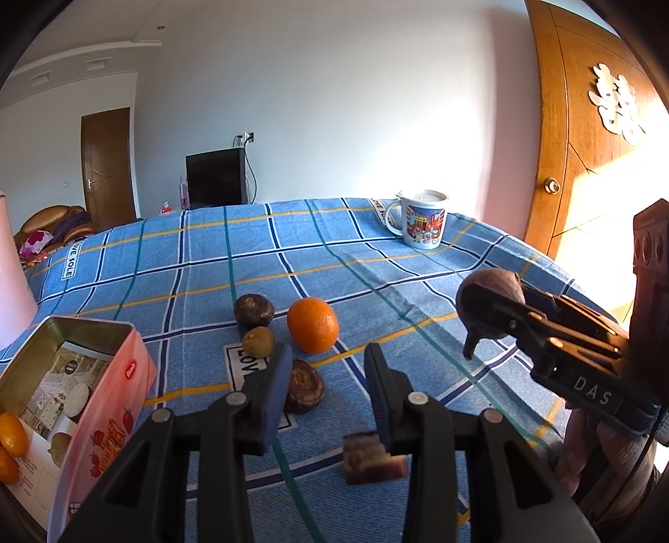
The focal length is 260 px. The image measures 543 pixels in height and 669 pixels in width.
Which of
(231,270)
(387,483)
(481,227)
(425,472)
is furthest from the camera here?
(481,227)

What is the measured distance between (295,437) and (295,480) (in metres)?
0.032

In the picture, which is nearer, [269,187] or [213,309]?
[213,309]

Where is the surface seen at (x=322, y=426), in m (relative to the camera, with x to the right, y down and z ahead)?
(-0.003, 0.092, 0.150)

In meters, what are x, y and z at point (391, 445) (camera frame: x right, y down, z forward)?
(0.019, 0.048, 0.064)

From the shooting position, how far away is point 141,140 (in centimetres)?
255.4

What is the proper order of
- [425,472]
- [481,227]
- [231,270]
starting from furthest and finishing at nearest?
[481,227] > [231,270] > [425,472]

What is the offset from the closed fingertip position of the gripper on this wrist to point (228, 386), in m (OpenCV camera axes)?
(-0.074, 0.041, 0.041)

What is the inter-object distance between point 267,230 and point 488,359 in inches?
14.63

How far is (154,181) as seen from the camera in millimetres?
2648

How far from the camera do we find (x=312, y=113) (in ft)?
3.956

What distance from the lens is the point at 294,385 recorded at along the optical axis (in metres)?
0.155

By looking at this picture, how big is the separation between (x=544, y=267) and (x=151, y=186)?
3.915 m

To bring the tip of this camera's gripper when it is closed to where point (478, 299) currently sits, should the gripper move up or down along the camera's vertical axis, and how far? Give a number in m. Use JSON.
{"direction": "up", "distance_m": 0.027}

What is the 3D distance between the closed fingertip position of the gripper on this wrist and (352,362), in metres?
0.080

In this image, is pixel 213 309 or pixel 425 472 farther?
pixel 213 309

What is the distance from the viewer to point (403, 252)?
422 millimetres

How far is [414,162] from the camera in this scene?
3.437ft

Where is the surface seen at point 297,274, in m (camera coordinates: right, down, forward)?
(-0.039, -0.015, 0.334)

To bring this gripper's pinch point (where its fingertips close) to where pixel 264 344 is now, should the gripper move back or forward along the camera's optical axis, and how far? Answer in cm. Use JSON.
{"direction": "forward", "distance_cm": 6.6}

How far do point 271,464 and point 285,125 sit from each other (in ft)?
5.382

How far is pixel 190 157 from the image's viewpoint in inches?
65.97

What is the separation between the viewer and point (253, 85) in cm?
130.8

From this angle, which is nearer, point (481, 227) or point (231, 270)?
point (231, 270)

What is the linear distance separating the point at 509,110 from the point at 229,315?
3.972 feet

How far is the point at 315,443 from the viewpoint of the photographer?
0.138 meters

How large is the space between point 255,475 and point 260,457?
0.013 metres
